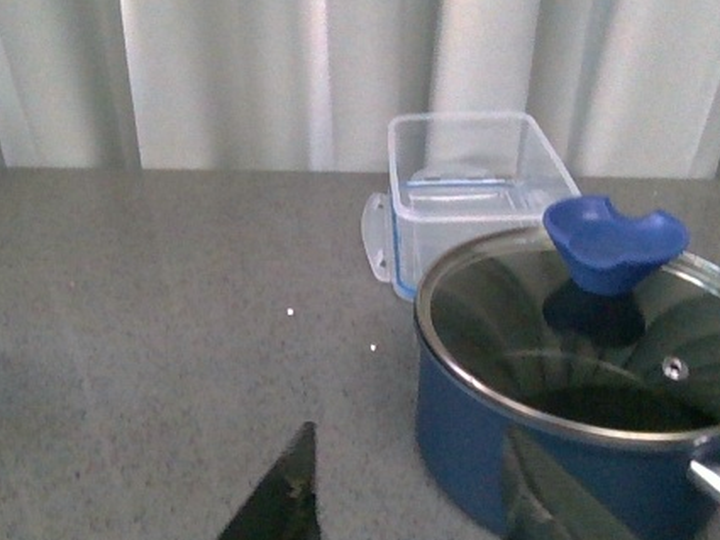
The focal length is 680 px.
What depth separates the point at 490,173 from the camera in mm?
688

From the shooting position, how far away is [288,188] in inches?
26.75

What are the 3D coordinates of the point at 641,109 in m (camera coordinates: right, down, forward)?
(0.276, -0.158, 0.673)

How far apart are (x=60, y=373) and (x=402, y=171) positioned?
0.38 m

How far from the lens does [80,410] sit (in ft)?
1.30

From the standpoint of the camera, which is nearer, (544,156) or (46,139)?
(544,156)

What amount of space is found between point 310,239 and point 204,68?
8.61 inches

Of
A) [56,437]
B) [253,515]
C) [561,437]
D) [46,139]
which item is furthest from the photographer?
[46,139]

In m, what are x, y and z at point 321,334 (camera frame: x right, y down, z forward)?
(-0.027, 0.045, 0.467)

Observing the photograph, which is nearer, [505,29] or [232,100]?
[505,29]

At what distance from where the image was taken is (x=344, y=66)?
2.136 feet

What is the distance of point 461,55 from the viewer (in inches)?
25.02

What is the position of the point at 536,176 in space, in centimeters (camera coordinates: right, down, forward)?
(15.7, -8.3, 61.1)

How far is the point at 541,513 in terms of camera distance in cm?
8.1

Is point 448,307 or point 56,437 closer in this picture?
point 448,307

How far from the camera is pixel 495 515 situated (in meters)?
0.32

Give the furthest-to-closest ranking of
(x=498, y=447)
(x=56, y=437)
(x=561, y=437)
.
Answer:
(x=56, y=437) → (x=498, y=447) → (x=561, y=437)

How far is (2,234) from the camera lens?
23.34 inches

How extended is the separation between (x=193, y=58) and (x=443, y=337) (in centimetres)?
46.5

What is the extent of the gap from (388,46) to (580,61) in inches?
7.41

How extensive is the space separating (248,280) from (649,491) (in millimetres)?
336

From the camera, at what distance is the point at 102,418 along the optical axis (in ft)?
1.28

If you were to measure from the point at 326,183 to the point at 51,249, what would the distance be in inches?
10.54
